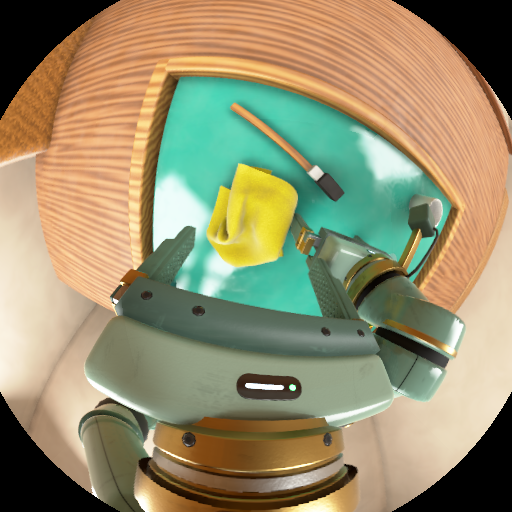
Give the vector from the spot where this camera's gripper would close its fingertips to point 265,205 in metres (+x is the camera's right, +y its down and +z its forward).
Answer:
(0.012, -0.061, 0.065)

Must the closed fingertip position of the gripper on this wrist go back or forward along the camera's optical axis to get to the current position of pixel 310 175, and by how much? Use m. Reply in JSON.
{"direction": "forward", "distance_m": 0.061}

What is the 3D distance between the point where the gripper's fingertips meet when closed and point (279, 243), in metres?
0.09

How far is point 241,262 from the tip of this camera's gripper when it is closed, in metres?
0.13

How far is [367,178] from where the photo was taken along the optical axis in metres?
0.22

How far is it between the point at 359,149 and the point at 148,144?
1.048 feet

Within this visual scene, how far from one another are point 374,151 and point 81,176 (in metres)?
0.61

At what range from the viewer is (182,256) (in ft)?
0.39

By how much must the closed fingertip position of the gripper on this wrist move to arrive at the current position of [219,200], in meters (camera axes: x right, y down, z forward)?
(-0.054, -0.079, 0.094)

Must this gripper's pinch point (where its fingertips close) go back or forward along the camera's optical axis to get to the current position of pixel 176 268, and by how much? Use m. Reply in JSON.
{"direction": "back", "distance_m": 0.043}

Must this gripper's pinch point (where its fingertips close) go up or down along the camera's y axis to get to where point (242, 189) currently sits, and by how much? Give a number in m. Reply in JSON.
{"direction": "up", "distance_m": 0.083}

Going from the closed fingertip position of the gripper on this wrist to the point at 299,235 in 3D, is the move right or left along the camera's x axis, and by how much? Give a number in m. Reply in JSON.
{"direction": "right", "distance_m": 0.050}

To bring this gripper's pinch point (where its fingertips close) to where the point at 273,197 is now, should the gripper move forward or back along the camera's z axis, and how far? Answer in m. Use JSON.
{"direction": "forward", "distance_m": 0.063}

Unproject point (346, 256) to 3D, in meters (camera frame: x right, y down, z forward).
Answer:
(0.081, 0.000, 0.142)

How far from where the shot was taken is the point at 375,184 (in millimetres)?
226

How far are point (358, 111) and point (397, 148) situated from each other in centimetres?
10.5

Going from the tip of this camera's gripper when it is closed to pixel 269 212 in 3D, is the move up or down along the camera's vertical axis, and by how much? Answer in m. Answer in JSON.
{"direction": "up", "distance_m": 0.052}

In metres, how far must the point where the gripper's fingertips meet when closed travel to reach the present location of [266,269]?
0.16

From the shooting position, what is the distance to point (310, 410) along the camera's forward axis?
0.110 feet

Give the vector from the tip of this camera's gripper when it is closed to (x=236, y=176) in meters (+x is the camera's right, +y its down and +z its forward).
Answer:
(-0.026, -0.104, 0.066)
